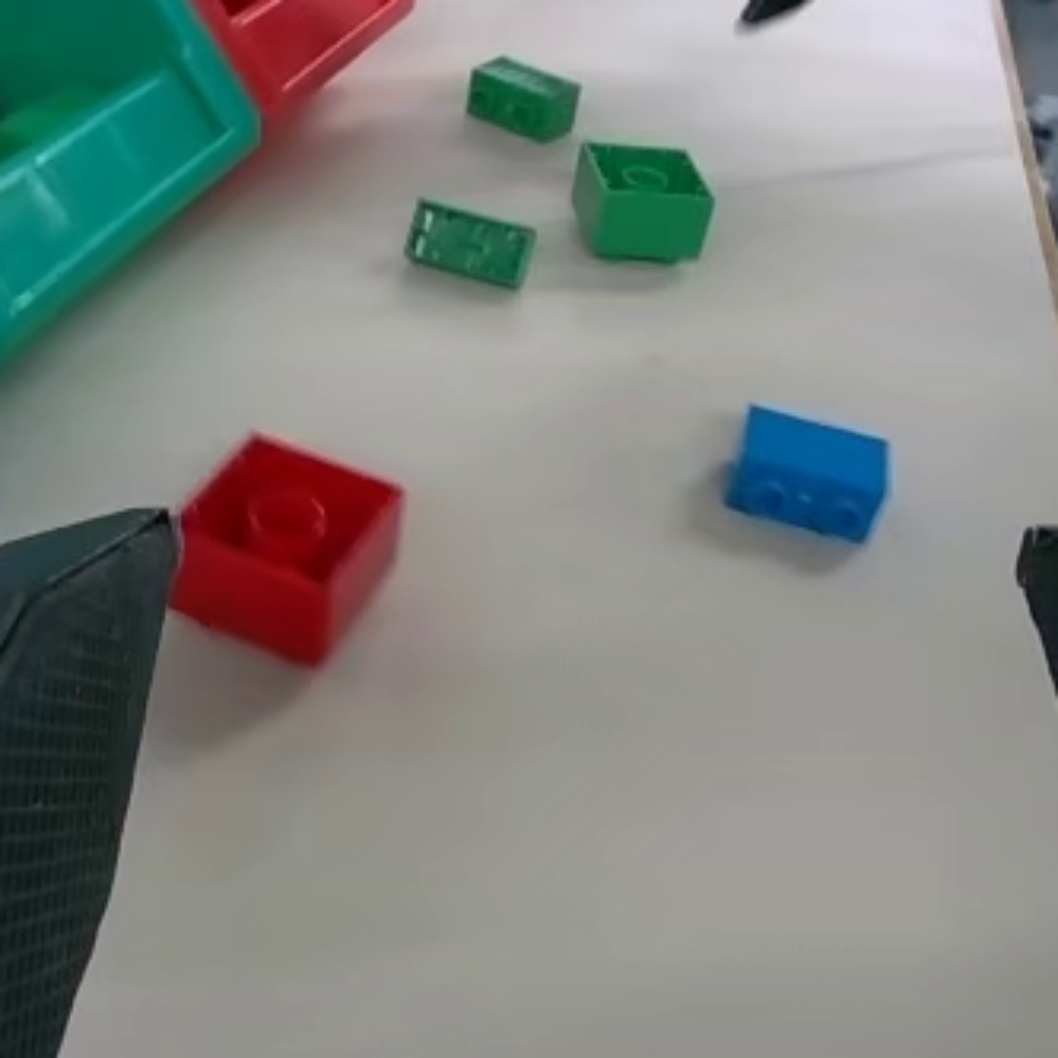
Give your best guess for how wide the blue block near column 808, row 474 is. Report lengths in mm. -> 30 millimeters
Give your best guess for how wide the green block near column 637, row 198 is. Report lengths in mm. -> 39 millimeters
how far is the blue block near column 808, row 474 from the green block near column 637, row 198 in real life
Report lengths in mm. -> 107 millimeters
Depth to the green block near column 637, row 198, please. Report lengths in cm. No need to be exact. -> 33 centimeters
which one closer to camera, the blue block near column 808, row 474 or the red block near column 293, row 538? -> The red block
